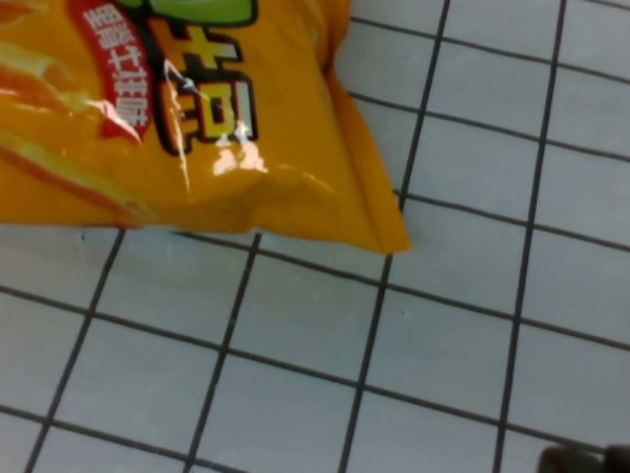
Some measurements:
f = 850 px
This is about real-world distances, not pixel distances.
How far is point 475,466 located from point 608,216? 11.2 cm
which is deeper point 608,216 or point 215,93 point 608,216
camera to point 44,418 distance pls 26.9 cm
